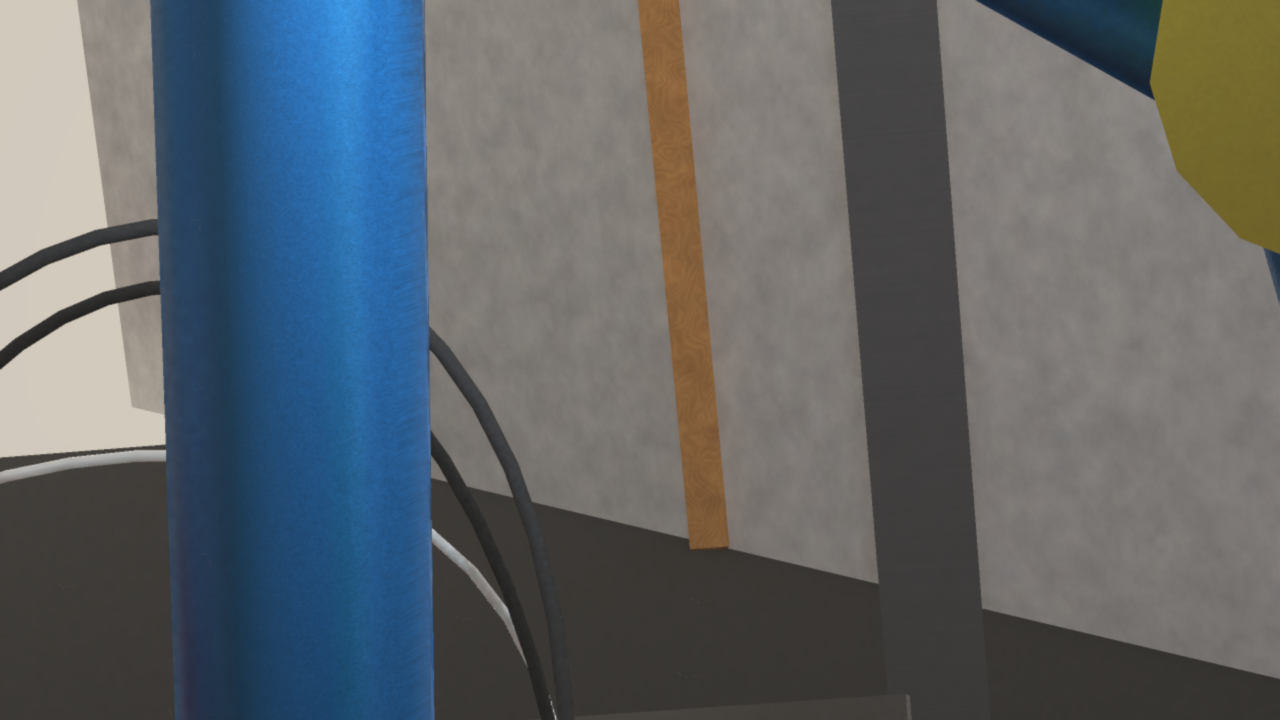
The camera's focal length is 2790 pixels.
<question>Which is farther away in this picture, the spot at (304, 390) or the spot at (469, 572)? Reply in plain English.</question>
<answer>Of the spot at (304, 390) and the spot at (469, 572), the camera is farther from the spot at (469, 572).</answer>
<question>Say the depth of the spot at (1106, 674). Roughly is fine. Reply in plain English.</question>
<answer>The camera sees the spot at (1106, 674) at a depth of 3.6 meters.</answer>
<question>Let me know the depth of the spot at (721, 313). Roughly is fine. Reply in plain English.</question>
<answer>The distance from the camera to the spot at (721, 313) is 4.3 meters.</answer>
<question>Which is nearer to the camera, would you say: the spot at (1222, 272) or the spot at (317, 84)? Reply in plain English.</question>
<answer>Comparing the spot at (1222, 272) with the spot at (317, 84), the nearer to the camera is the spot at (317, 84).</answer>
<question>How far away from the viewer does the spot at (437, 375) sit? Roughly is fine. Reply in plain English.</question>
<answer>The distance between the lens and the spot at (437, 375) is 5.0 meters.</answer>
